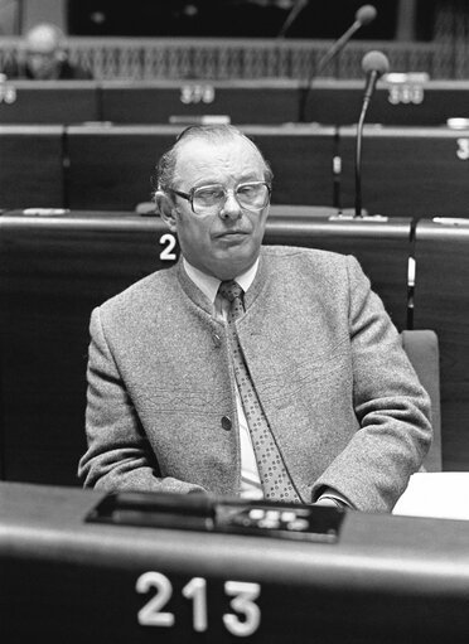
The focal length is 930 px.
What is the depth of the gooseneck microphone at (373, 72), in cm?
221.5
